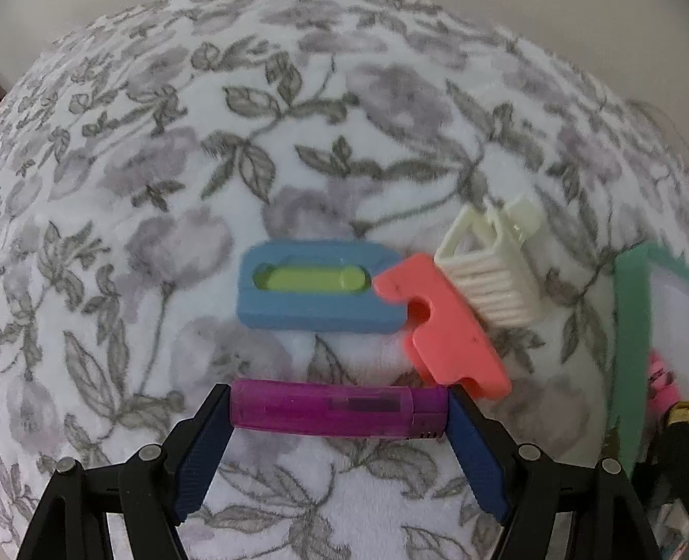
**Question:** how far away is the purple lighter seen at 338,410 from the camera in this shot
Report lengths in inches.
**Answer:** 3.5 in

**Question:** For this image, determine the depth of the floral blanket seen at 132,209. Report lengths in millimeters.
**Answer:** 112 mm

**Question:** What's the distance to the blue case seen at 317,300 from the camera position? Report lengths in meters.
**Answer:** 0.099 m

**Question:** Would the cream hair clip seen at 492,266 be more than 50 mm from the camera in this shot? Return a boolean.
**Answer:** true

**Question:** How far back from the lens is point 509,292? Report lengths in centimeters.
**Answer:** 9.8 cm

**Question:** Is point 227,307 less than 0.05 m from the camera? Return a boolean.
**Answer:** false

